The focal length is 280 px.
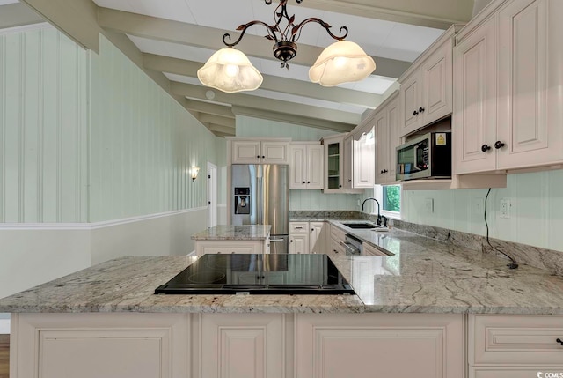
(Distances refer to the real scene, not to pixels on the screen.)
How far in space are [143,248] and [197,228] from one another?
2.34 metres

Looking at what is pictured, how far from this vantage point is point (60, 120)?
2.59m

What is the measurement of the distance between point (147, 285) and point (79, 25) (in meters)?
2.51

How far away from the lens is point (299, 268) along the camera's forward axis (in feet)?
4.66

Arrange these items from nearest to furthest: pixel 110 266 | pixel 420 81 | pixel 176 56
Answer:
1. pixel 110 266
2. pixel 420 81
3. pixel 176 56

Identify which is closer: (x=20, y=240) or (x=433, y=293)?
(x=433, y=293)

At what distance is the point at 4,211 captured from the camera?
101 inches

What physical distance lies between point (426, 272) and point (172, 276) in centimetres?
126

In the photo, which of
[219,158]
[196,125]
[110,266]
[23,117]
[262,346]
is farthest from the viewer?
[219,158]

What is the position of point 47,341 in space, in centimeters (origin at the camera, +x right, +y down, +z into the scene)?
(-87, 56, 103)

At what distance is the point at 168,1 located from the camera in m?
2.48

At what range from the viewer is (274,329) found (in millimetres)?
1044

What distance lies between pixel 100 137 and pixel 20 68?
0.89 meters

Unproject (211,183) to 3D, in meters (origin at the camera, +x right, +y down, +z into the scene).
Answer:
(-1.92, -0.14, 7.59)

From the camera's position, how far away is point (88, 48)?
2568 mm

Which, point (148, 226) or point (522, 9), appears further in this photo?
point (148, 226)

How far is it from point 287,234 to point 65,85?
11.2ft

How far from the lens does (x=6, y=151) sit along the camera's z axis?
2.56 m

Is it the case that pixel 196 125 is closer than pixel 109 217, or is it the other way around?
pixel 109 217

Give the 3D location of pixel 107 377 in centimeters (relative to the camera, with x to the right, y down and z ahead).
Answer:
(-64, 70, 103)

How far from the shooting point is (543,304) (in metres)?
1.01

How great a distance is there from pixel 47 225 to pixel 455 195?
141 inches

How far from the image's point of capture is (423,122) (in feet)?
6.65
